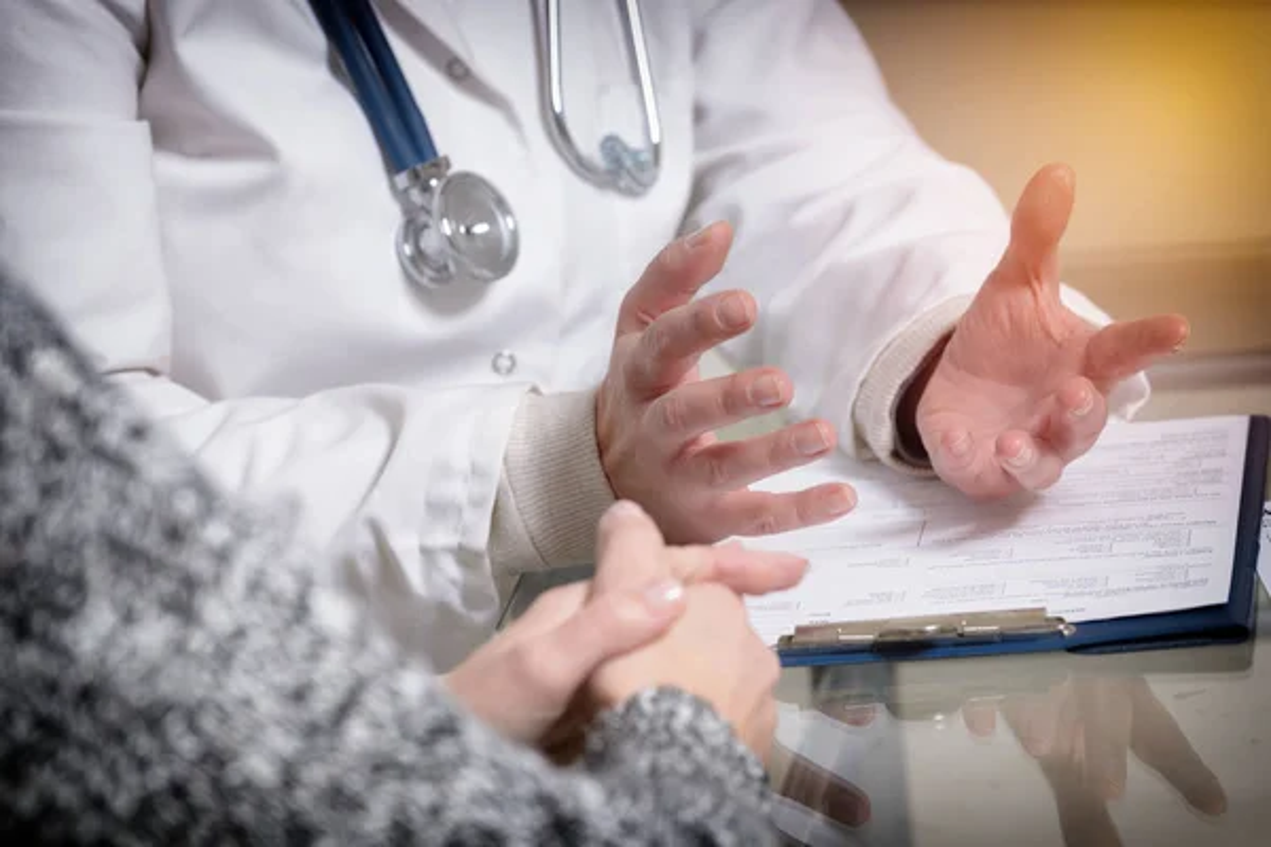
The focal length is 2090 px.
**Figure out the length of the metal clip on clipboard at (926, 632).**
11.5 centimeters

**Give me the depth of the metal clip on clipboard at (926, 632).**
81.4 centimeters

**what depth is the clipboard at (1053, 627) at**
81.0 centimeters

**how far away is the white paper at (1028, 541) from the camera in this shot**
89.7 centimeters

